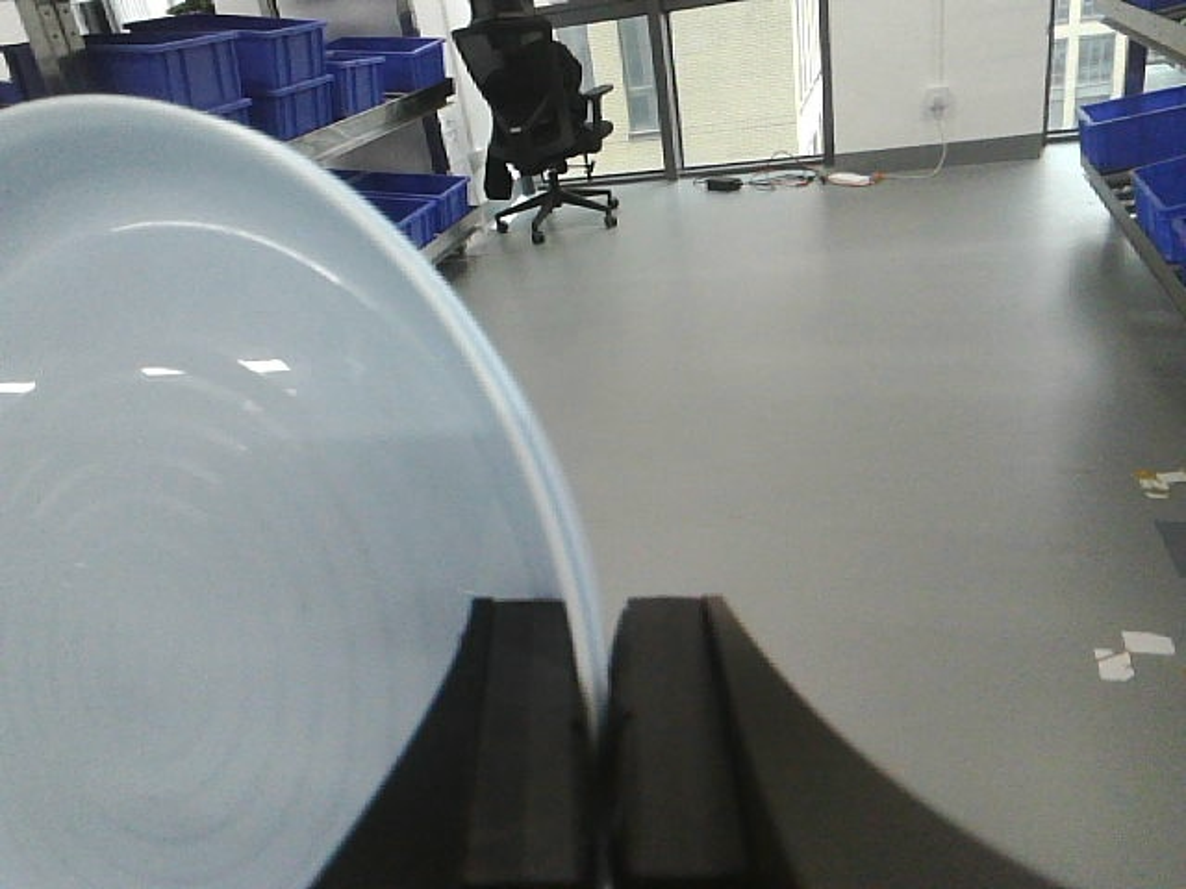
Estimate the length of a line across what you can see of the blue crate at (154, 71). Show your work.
Physical span ~ 35.8 cm
Edges: (91, 71), (238, 71)
Span in pixels = 238 - 91 = 147 px
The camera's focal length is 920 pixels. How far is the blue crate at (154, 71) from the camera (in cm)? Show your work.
Depth = focal length * physical span / span in pixels = 920 * 35.8 / 147 = 224.1 cm
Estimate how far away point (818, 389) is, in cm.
236.9
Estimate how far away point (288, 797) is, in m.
0.149
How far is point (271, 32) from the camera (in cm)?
252.0
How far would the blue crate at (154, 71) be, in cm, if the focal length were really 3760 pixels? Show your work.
Depth = focal length * physical span / span in pixels = 3760 * 35.8 / 147 = 915.7 cm
